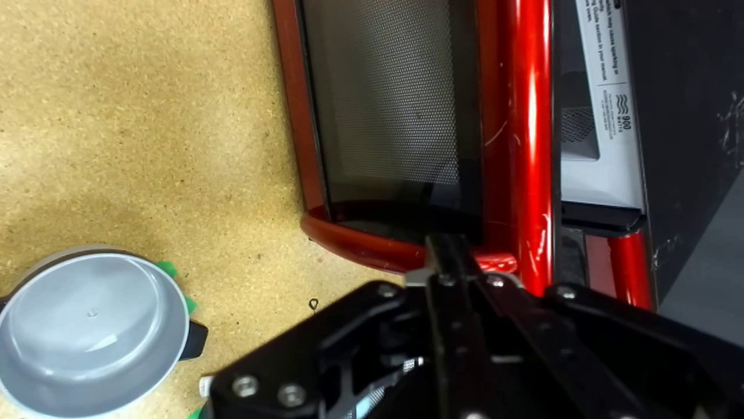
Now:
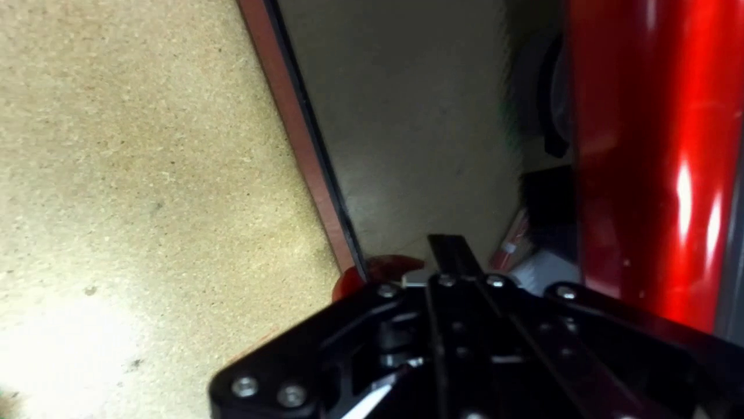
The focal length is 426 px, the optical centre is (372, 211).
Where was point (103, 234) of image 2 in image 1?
[235, 157]
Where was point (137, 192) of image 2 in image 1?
[253, 127]
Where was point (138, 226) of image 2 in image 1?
[255, 152]
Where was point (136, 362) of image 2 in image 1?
[260, 257]
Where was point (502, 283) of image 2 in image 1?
on the gripper
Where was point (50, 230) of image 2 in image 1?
[205, 153]
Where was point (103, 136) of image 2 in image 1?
[232, 87]
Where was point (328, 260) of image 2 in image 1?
hidden
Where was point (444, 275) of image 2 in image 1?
on the gripper
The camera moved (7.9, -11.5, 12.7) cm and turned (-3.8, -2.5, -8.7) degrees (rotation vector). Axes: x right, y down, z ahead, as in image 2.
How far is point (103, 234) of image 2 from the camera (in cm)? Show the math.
Match in image 1: (235, 157)
Lens distortion: small
Corrected for the turn = (235, 157) rotated by (3.8, 2.5, 8.7) degrees = (265, 110)
Shift in x = 265 - 103 = 162 px
Pixels from centre = 265 - 372 = -107 px
Depth = (focal length * move right - pixels from centre * move ahead) / shift = (426 * 7.9 - (-107) * 12.7) / 162 = (3365.4 - (-1358.9)) / 162 = 4724.3 / 162 = 29.2 cm
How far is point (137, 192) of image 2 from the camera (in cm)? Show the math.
Match in image 1: (253, 127)
Lens distortion: small
Corrected for the turn = (253, 127) rotated by (3.8, 2.5, 8.7) degrees = (287, 83)
Shift in x = 287 - 137 = 150 px
Pixels from centre = 287 - 372 = -85 px
Depth = (focal length * move right - pixels from centre * move ahead) / shift = (426 * 7.9 - (-85) * 12.7) / 150 = (3365.4 - (-1079.5)) / 150 = 4444.9 / 150 = 29.6 cm
